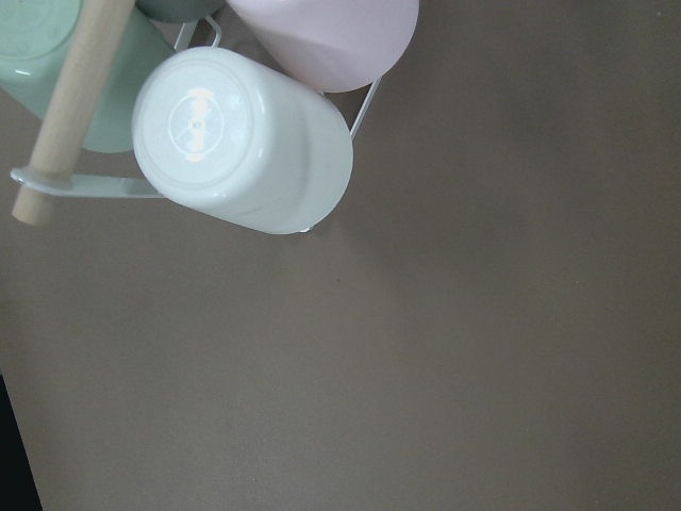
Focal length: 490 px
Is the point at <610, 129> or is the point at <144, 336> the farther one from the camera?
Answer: The point at <144, 336>
